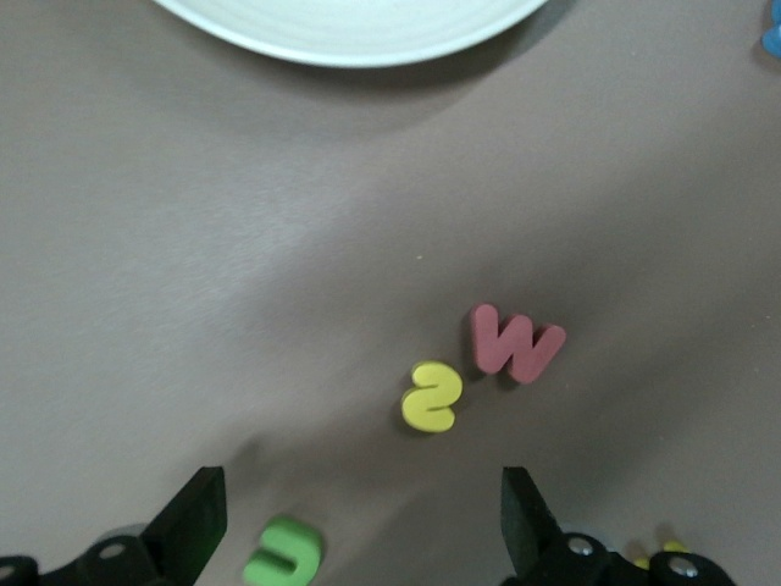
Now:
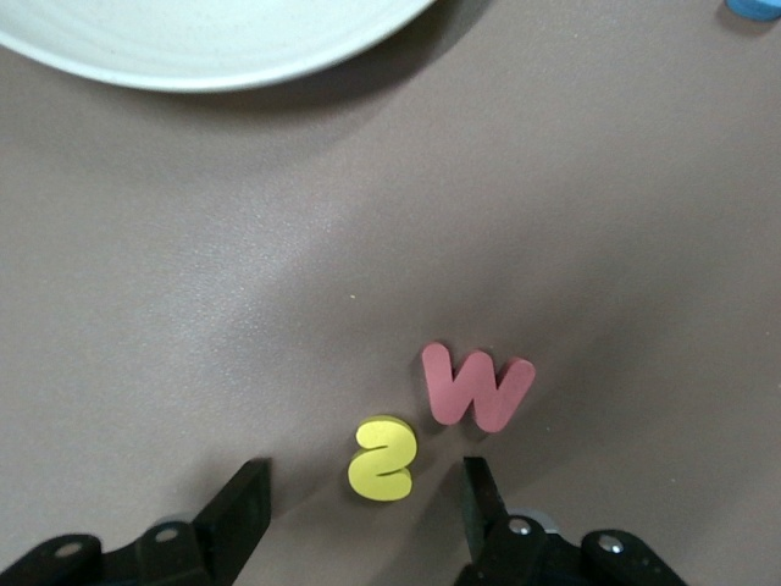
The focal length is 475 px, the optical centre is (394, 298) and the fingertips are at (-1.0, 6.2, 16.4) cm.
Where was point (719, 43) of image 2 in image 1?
[750, 75]
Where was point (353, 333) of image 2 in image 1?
[414, 289]
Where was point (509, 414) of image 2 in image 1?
[540, 369]
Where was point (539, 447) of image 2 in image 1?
[561, 400]
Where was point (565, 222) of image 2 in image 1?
[604, 214]
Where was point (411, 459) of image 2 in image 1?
[457, 399]
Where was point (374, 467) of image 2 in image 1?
[425, 402]
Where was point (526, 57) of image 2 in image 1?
[589, 67]
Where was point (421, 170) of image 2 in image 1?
[489, 154]
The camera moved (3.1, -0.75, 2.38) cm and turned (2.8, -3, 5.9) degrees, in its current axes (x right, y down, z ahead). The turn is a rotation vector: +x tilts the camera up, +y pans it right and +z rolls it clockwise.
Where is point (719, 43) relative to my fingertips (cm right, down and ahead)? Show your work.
Same point in image 1: (750, 75)
Lens distortion: small
With the camera's turn undone = (750, 75) rotated by (-2.8, 3, -5.9) degrees = (757, 58)
Parallax in x = 757 - 719 = 38 px
Pixels from centre = 757 - 394 = 363 px
Depth = (focal length * move right - pixels from centre * move ahead) / parallax = (475 * 3.1 - 363 * 2.38) / 38 = (1472.5 - 863.94) / 38 = 608.56 / 38 = 16.0 cm
Right of the camera = (x - centre x) * depth / focal length = (719 - 394) * 16.0 / 475 = 10.9 cm
Down from the camera = (y - centre y) * depth / focal length = (43 - 298) * 16.0 / 475 = -8.6 cm
From the fingertips = (right, down, depth) - fingertips = (10.9, -8.6, 16.0) - (-1.0, 6.2, 16.4) = (11.9, -14.8, -0.4) cm
Would closing now pinch that exact spot? no
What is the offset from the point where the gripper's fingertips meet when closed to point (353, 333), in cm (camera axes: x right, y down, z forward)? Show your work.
Same point in image 1: (414, 289)
Lens distortion: small
With the camera's turn undone = (414, 289) rotated by (-2.8, 3, -5.9) degrees = (439, 309)
Parallax in x = 439 - 353 = 86 px
Pixels from centre = 439 - 394 = 45 px
Depth = (focal length * move right - pixels from centre * move ahead) / parallax = (475 * 3.1 - 45 * 2.38) / 86 = (1472.5 - 107.1) / 86 = 1365.4 / 86 = 15.9 cm
Right of the camera = (x - centre x) * depth / focal length = (353 - 394) * 15.9 / 475 = -1.4 cm
Down from the camera = (y - centre y) * depth / focal length = (333 - 298) * 15.9 / 475 = 1.2 cm
From the fingertips = (right, down, depth) - fingertips = (-1.4, 1.2, 15.9) - (-1.0, 6.2, 16.4) = (-0.4, -5.0, -0.5) cm
Would closing now pinch that exact spot? no
